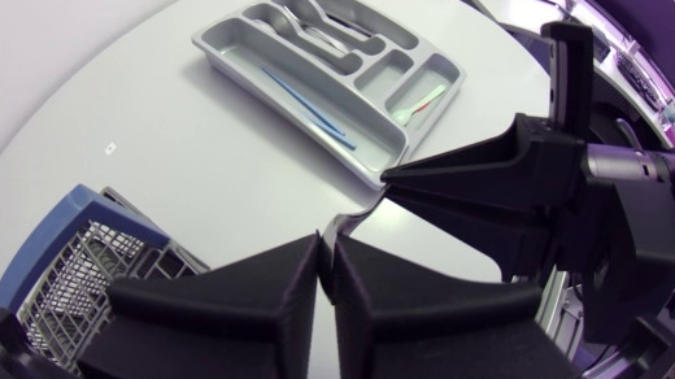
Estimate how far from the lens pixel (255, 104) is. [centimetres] 39.1 cm
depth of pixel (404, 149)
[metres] 0.349 m
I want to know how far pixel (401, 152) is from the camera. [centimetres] 35.1 cm
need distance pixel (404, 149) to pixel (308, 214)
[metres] 0.139 m
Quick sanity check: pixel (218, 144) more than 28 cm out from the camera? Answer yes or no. yes
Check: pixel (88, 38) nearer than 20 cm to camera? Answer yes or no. no
